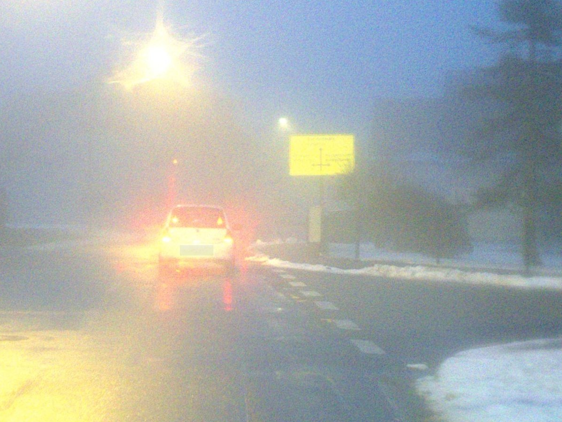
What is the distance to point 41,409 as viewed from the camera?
1159 cm

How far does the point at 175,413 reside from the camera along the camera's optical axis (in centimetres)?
1155

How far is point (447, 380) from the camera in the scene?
46.0 ft

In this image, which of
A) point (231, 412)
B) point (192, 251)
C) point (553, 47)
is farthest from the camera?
point (192, 251)

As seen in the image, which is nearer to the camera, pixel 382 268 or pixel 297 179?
pixel 382 268

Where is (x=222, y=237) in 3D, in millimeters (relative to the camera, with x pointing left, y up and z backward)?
(1180, -542, -32547)

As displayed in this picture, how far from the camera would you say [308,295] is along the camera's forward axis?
68.5m

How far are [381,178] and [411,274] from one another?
34.4 metres

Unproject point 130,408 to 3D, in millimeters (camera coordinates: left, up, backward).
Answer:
(1095, -1425, -11723)

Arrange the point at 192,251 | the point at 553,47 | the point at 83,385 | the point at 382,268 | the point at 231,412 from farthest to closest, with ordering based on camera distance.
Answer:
the point at 382,268 → the point at 192,251 → the point at 83,385 → the point at 231,412 → the point at 553,47

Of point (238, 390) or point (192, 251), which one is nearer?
point (238, 390)

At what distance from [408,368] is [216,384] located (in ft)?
9.49

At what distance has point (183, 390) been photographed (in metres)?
13.0

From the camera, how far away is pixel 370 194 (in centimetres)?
6804

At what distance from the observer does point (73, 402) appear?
11.9 meters

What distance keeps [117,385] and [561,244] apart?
4253mm

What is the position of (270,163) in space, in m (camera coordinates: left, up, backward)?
(0.47, 2.00, -68.42)

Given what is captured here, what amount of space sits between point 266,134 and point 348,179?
3.94 m

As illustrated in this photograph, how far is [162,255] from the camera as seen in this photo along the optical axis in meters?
32.5

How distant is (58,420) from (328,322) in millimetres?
57537

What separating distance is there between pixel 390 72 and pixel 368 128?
8.28ft

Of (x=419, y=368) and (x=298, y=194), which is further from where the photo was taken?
(x=298, y=194)

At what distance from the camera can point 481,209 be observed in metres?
10.9
